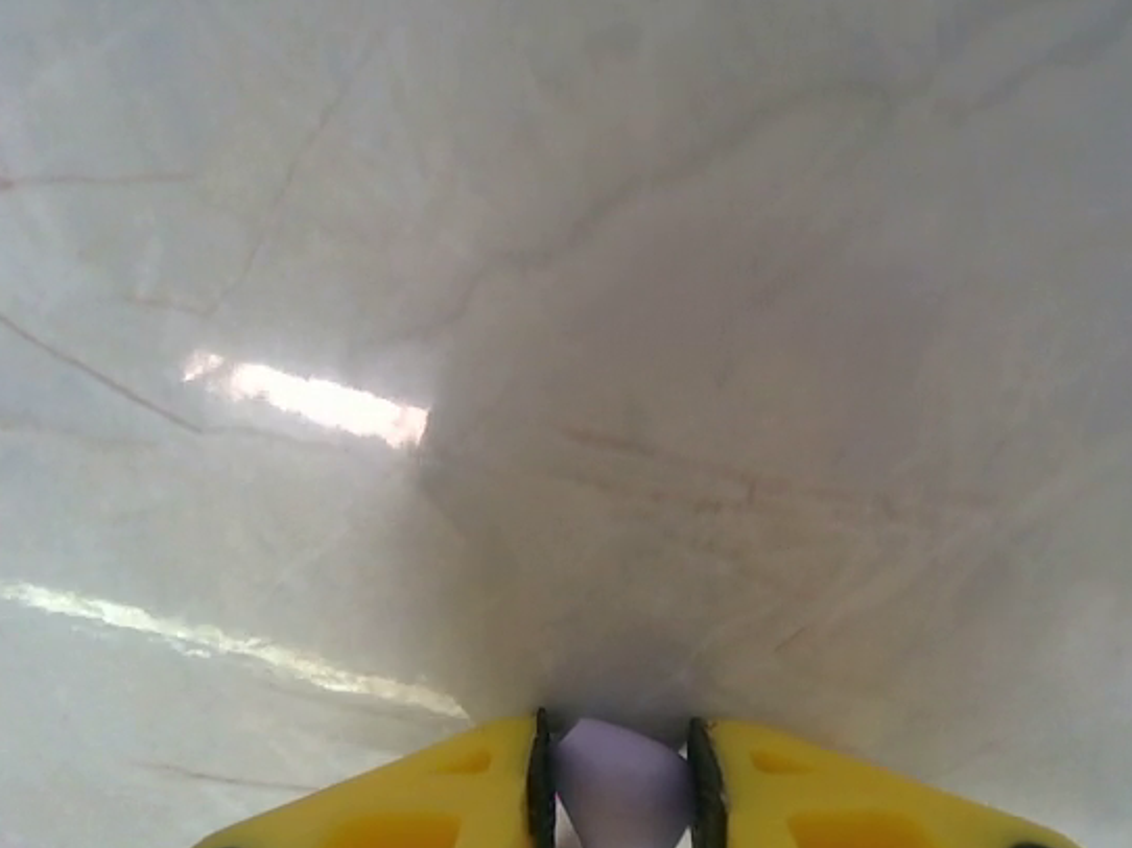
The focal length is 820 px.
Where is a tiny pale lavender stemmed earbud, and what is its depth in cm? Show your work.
Position in the image: (623, 784)
Edges: (569, 816), (690, 816)
Span in the image = 690 - 569 = 121 px
Actual span ~ 1.3 cm
Distance = focal length * actual span / span in the image = 820 * 1.3 / 121 = 8.8 cm
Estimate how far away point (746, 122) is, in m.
0.062
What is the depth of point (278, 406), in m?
0.076
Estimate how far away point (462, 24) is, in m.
0.060
